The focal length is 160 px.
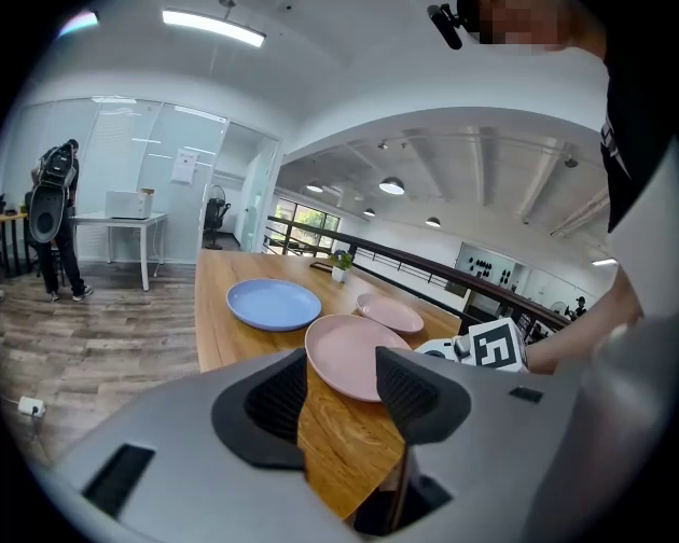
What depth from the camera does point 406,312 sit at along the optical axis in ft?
1.93

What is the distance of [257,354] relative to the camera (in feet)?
0.85

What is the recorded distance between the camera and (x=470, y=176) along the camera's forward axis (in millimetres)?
3176

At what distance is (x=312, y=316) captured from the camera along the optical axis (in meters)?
0.40

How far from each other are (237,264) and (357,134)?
71.37 inches

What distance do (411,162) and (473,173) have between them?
1645mm

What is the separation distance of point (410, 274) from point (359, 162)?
170.64 inches

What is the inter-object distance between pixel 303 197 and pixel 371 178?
239.1cm

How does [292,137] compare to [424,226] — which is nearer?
[292,137]

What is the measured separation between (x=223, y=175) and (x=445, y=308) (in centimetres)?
573.2

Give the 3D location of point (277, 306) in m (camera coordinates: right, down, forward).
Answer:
(-0.169, 0.096, 0.421)

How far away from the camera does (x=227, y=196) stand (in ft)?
13.20

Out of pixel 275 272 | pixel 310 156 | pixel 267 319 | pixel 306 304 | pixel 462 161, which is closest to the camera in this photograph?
pixel 267 319

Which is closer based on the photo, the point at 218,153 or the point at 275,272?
the point at 275,272

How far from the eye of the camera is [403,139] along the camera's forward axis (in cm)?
272.2

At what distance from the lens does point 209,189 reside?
73.86 inches

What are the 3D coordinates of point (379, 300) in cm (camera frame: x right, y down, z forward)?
(16.3, 11.6, 64.1)

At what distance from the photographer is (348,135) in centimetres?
153.3

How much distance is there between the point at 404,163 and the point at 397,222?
2858mm

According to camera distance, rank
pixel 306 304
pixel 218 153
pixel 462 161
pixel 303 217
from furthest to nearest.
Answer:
1. pixel 303 217
2. pixel 462 161
3. pixel 218 153
4. pixel 306 304

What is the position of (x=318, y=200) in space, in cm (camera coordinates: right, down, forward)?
(-72.3, -244.2, 533.0)

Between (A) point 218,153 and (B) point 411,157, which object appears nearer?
(A) point 218,153

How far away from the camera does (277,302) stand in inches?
17.41
